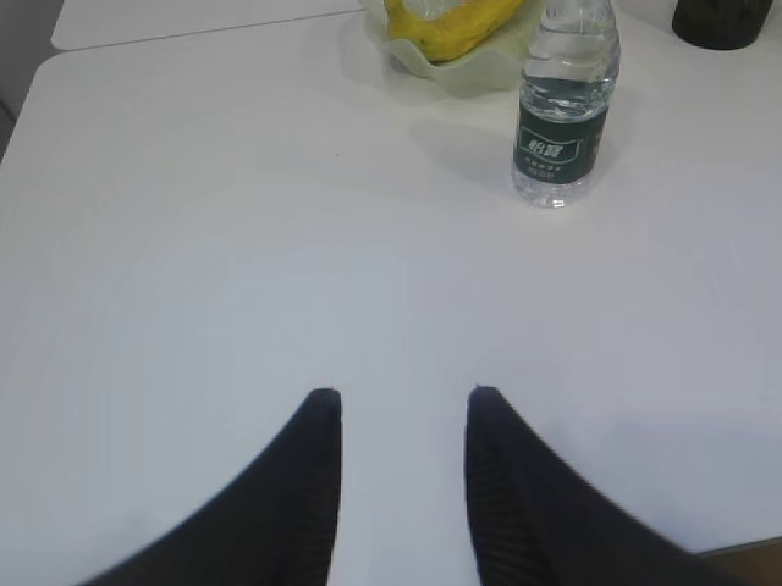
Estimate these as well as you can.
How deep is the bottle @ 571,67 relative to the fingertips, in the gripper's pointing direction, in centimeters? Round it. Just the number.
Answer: 29
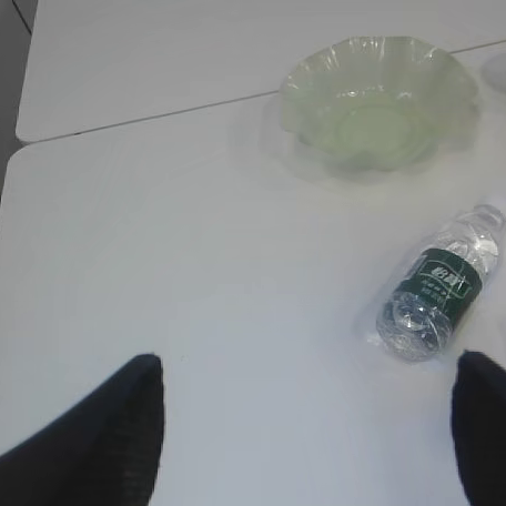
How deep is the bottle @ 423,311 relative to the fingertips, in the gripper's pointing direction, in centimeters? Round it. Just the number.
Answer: 30
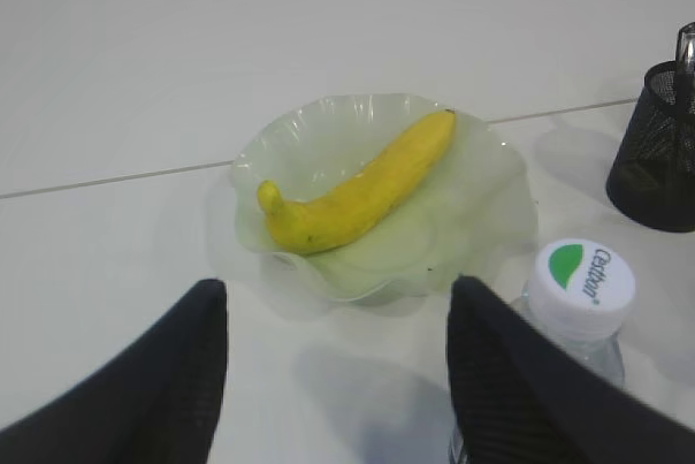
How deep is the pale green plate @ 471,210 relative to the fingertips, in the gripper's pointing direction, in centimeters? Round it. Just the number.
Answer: 30
